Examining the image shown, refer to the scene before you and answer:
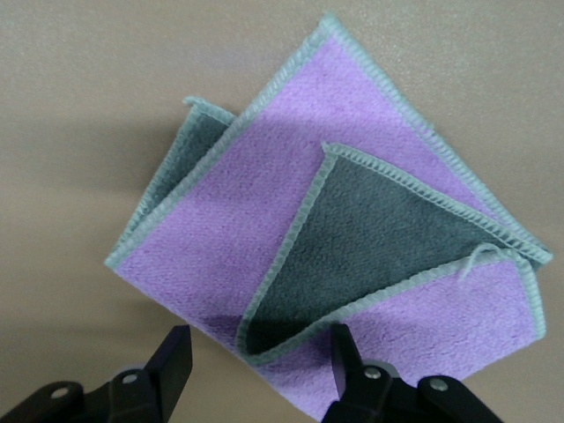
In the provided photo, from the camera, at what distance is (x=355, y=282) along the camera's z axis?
0.156m

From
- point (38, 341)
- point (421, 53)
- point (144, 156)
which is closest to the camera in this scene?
point (421, 53)

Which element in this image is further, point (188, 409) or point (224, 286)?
point (188, 409)

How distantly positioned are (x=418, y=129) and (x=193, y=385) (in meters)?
0.174

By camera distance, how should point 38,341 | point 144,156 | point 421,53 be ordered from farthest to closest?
1. point 38,341
2. point 144,156
3. point 421,53

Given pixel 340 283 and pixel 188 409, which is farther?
pixel 188 409

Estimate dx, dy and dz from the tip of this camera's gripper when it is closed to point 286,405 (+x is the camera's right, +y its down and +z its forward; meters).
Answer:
(0.012, 0.047, 0.023)

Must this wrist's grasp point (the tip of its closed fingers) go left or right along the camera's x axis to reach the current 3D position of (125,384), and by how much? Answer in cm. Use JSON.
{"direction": "left", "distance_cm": 4.0}

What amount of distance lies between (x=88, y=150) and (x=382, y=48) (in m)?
0.133

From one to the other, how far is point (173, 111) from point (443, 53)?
0.364 feet

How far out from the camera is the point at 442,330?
0.152 metres

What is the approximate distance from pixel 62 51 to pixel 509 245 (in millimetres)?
205

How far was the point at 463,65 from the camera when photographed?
13.1 cm

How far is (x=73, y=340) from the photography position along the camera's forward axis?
185 millimetres

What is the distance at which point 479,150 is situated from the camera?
0.459ft

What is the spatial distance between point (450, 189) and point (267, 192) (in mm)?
78

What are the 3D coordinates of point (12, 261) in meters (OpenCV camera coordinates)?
(-0.138, 0.025, 0.172)

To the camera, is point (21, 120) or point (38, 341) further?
point (38, 341)

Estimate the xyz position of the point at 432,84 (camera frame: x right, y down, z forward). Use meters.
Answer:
(0.059, -0.051, 0.134)

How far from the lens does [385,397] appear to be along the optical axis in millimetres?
100

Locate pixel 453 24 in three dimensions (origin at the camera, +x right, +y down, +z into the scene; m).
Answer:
(0.064, -0.071, 0.127)

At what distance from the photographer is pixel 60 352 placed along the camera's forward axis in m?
0.188

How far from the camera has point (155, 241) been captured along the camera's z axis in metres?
0.158

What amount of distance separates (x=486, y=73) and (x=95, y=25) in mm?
156

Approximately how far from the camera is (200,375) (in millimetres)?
185

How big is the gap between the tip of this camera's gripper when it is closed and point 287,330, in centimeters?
1.3

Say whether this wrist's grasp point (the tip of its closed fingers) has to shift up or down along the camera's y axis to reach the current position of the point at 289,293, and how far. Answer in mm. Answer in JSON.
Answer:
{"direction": "up", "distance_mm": 22}
